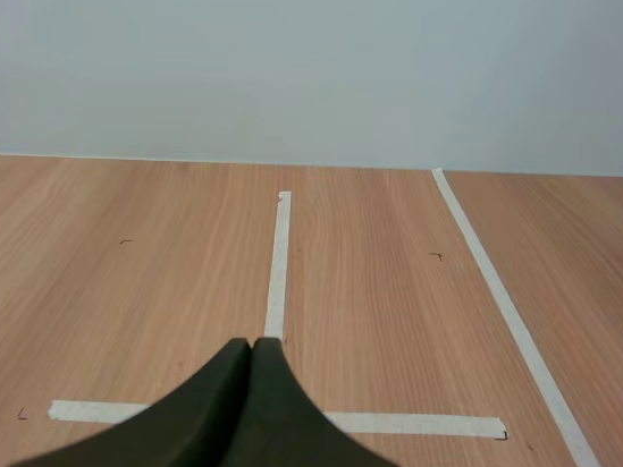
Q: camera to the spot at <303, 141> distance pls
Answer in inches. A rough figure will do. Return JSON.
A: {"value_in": 18}
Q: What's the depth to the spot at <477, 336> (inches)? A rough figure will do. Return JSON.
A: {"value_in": 11}
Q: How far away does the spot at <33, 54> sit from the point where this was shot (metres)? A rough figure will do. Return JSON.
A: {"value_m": 0.41}
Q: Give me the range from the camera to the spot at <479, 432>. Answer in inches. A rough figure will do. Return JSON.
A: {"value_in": 9}
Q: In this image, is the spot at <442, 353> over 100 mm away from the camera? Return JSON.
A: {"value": true}
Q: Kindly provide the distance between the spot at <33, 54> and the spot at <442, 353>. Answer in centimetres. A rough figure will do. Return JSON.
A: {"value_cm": 45}
